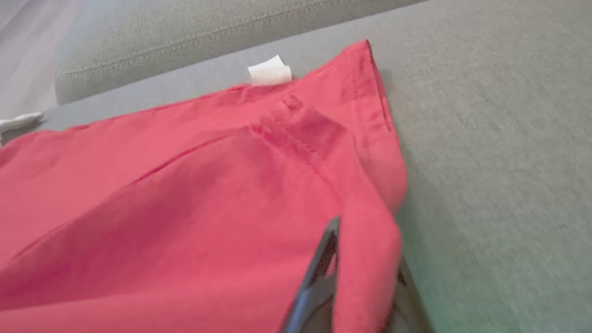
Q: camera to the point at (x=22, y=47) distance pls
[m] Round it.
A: 1.66 meters.
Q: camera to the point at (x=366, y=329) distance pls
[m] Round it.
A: 0.07 meters.
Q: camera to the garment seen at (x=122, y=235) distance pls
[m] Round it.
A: 0.19 meters.
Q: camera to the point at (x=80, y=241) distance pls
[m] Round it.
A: 0.19 meters.
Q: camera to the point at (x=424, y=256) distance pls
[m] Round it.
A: 0.15 meters.
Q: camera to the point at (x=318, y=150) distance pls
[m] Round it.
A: 0.19 meters.
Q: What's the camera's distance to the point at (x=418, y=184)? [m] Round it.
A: Approximately 0.17 meters.
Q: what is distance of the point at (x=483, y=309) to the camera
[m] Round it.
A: That's 0.13 meters.
